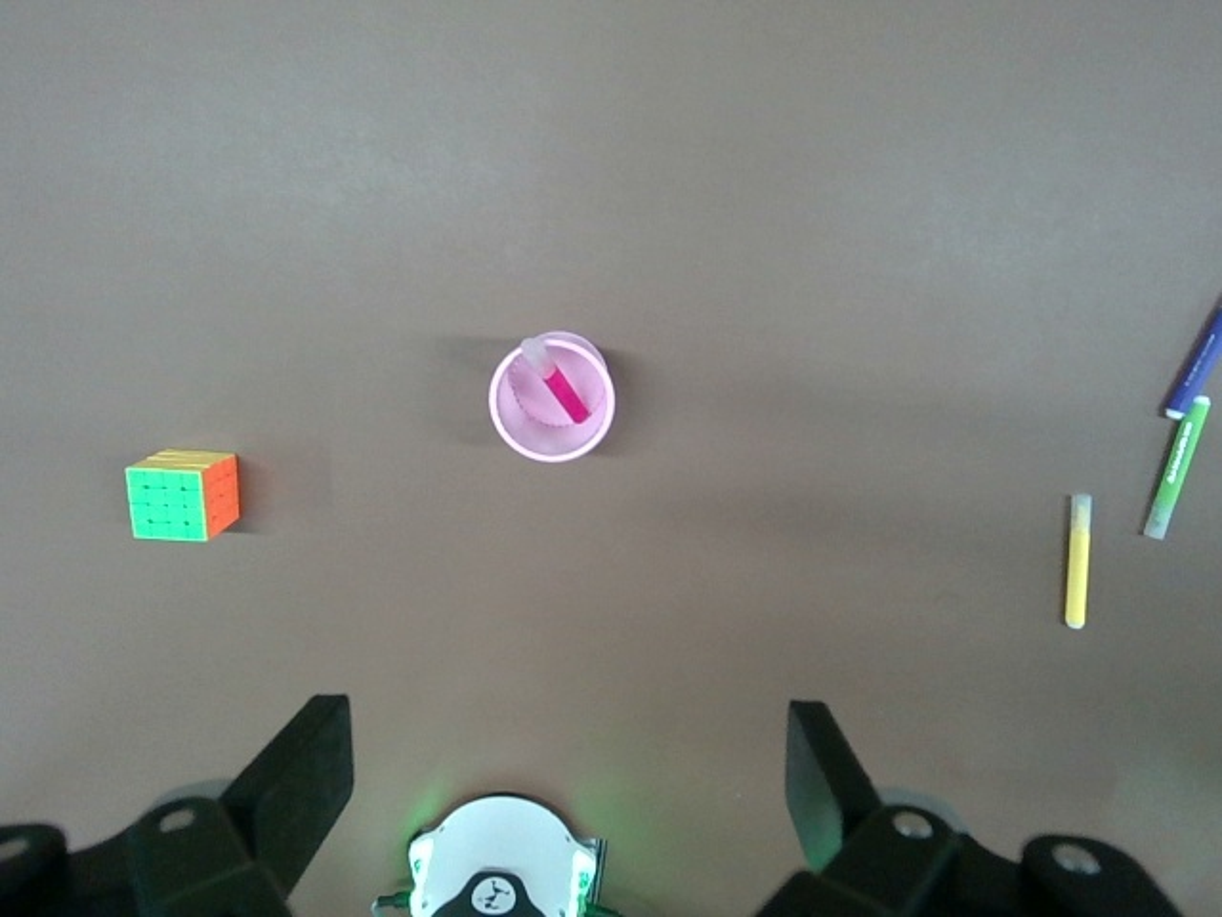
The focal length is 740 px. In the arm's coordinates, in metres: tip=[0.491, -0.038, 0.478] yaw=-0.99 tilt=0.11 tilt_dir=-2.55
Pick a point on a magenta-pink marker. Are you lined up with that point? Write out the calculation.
Magenta-pink marker: at (537, 354)
Where the gripper would land: (601, 445)
Gap right in the image ~ -0.045 m
Gap up in the image ~ 0.068 m
Image right, in the arm's axes = (cos(yaw), sin(yaw)) = (cos(-0.99), sin(-0.99)) = (0.549, -0.836)
Image up, in the arm's axes = (-sin(yaw), cos(yaw)) = (0.836, 0.549)
Move = gap right * image right + gap up * image up = -0.045 * (0.549, -0.836) + 0.068 * (0.836, 0.549) = (0.032, 0.075) m
New position = tip + move = (0.491, -0.038) + (0.032, 0.075) = (0.523, 0.037) m
Length of the move = sqrt(0.032**2 + 0.075**2) = 0.082 m
Lined up (within 0.02 m)? 0.082 >= 0.02, so no
